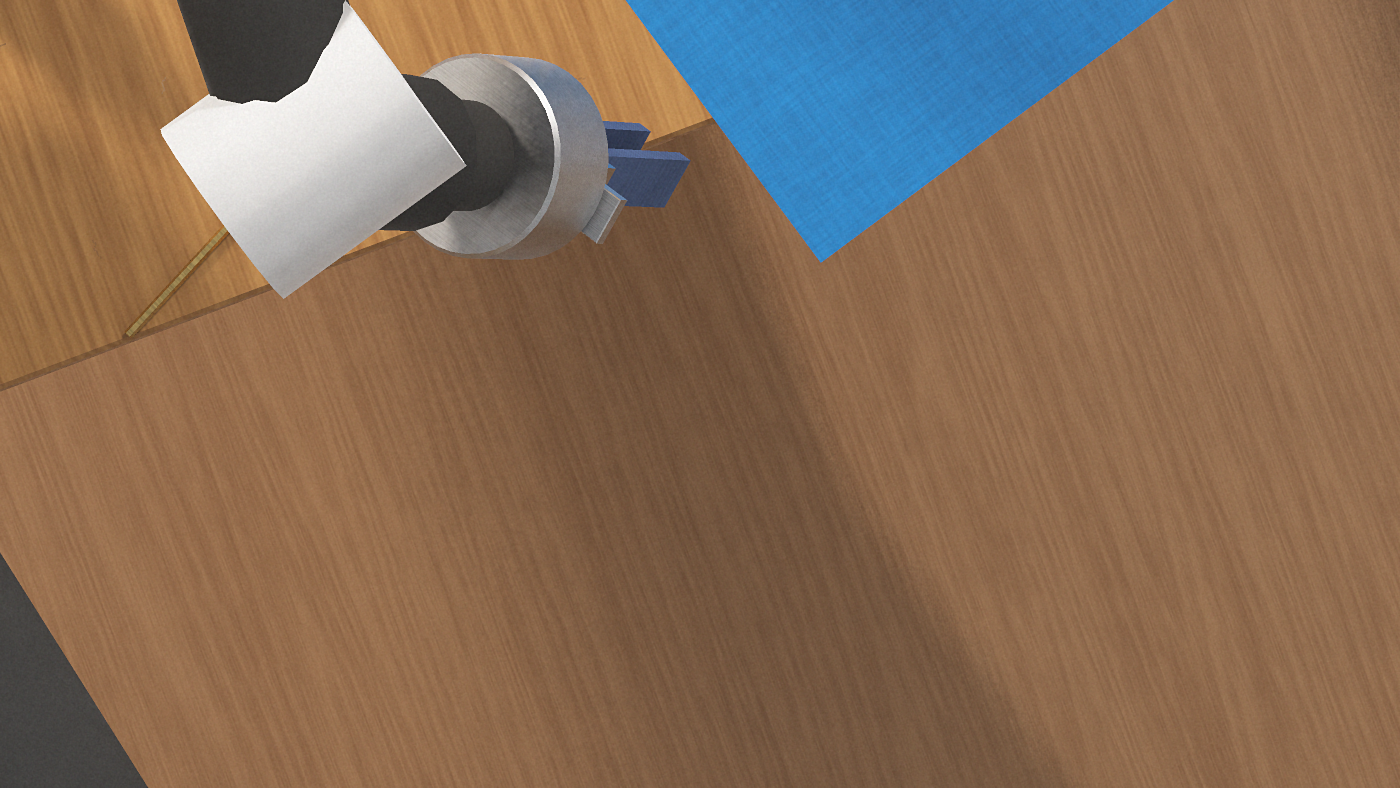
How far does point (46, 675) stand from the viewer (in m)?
2.049

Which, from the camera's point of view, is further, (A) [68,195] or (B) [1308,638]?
(B) [1308,638]

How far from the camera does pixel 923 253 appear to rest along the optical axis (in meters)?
3.342

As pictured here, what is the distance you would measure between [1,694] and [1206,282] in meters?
1.418

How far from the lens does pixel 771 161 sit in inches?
102.62

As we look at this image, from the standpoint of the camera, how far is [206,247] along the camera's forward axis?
2603 millimetres

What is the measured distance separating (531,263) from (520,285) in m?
0.014

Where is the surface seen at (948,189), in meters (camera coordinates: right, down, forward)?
(0.140, -0.115, 3.342)

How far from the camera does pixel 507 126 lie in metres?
2.352

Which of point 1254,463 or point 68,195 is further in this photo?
point 1254,463

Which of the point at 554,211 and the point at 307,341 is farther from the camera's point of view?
the point at 307,341

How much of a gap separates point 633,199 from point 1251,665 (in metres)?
0.975

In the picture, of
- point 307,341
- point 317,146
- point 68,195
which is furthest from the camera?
point 307,341

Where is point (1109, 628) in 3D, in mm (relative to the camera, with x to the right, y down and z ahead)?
(231, 132, 3343)

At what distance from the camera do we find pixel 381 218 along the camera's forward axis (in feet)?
7.386

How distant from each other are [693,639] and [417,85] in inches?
42.68

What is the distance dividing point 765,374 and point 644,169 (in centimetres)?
89.8

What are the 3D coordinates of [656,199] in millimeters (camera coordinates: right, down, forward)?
(-18, -81, 2475)

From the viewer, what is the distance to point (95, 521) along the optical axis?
3343mm

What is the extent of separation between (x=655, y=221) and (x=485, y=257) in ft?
3.228

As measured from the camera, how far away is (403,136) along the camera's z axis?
2.227 meters

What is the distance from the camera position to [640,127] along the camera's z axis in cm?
248.5

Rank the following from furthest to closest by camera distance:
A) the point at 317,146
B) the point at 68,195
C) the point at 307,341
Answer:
the point at 307,341, the point at 68,195, the point at 317,146
